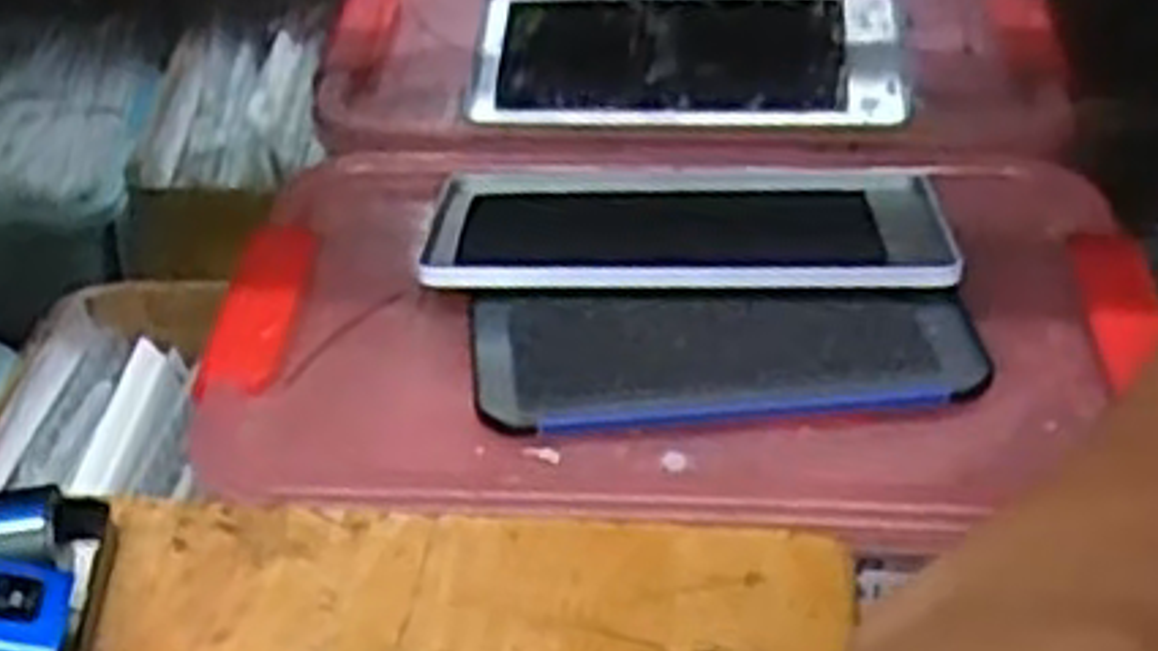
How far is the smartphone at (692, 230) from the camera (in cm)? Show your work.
Opposite edges: (427, 230), (955, 233)
Physical size across the view ~ 19.2 cm
Size in pixels = sqrt((955 - 427)**2 + (233 - 230)**2) = 528 px
Focal length ~ 1600 px
Distance from the camera = focal length * physical size / size in pixels = 1600 * 19.2 / 528 = 58.2 cm
